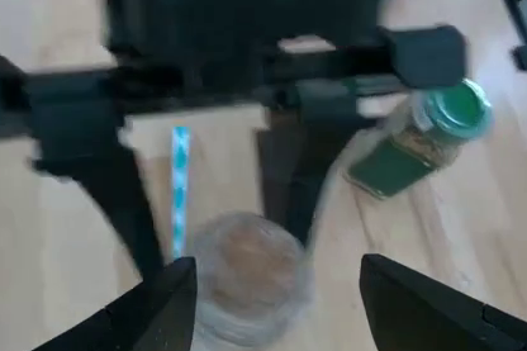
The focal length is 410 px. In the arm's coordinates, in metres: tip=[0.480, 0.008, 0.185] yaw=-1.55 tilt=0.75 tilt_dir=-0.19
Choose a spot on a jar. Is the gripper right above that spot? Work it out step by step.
Jar: at (241, 283)
Spot straight below the gripper: (270, 272)
Gap right in the picture ≈ -0.008 m
Gap up in the picture ≈ -0.003 m
Picture right, in the arm's axes = (cos(yaw), sin(yaw)) = (cos(-1.55), sin(-1.55)) = (0.021, -1.000)
Picture up, in the arm's axes = (-sin(yaw), cos(yaw)) = (1.000, 0.021)
Move = gap right × picture right + gap up × picture up = -0.008 × (0.021, -1.000) + (-0.003) × (1.000, 0.021) = (-0.003, 0.008) m
Target = tip + move = (0.480, 0.008) + (-0.003, 0.008) = (0.477, 0.016) m
Distance to move = √((-0.003)² + 0.008²) = 0.009 m
Lined up (within 0.02 m)? 0.009 < 0.02, so yes
